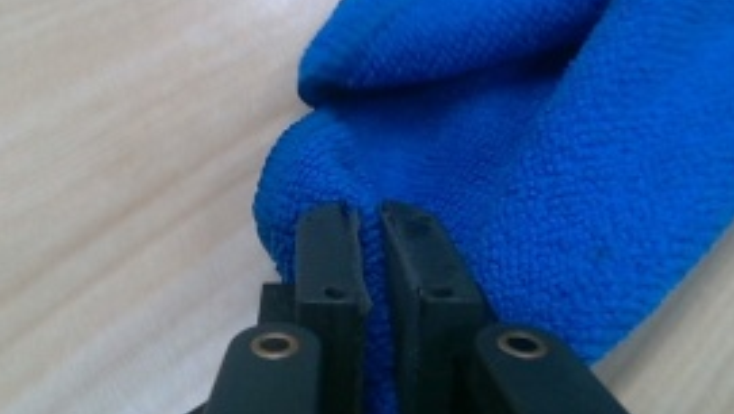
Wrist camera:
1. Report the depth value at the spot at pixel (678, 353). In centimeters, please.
Estimated at 12.5 centimeters.
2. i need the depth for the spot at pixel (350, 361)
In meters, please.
It's 0.076 meters away.
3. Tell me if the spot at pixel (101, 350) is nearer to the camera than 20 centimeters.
yes
